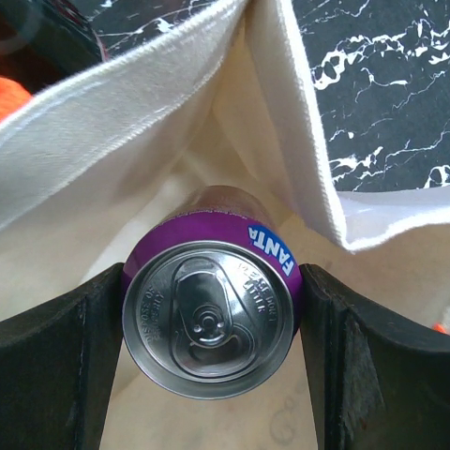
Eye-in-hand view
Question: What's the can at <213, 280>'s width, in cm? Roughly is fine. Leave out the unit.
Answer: 6

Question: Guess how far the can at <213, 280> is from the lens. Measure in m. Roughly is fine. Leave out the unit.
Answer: 0.11

